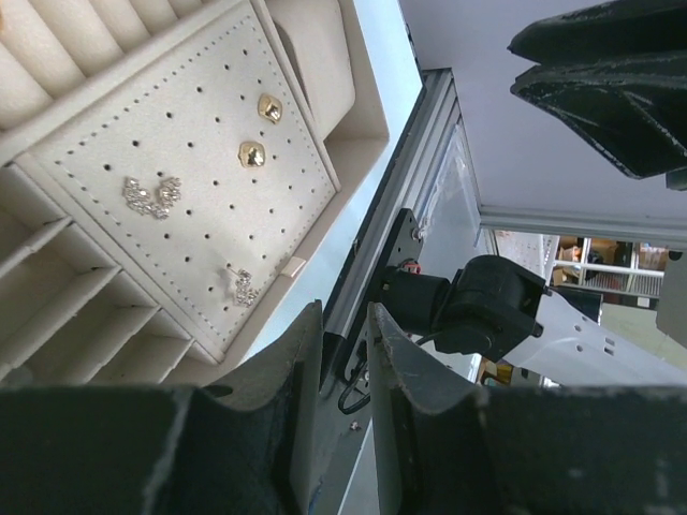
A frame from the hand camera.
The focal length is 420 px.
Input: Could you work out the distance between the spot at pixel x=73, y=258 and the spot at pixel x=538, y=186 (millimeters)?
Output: 681 mm
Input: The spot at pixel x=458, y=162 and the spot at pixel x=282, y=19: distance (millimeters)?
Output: 479 mm
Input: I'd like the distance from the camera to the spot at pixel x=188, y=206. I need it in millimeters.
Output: 147 mm
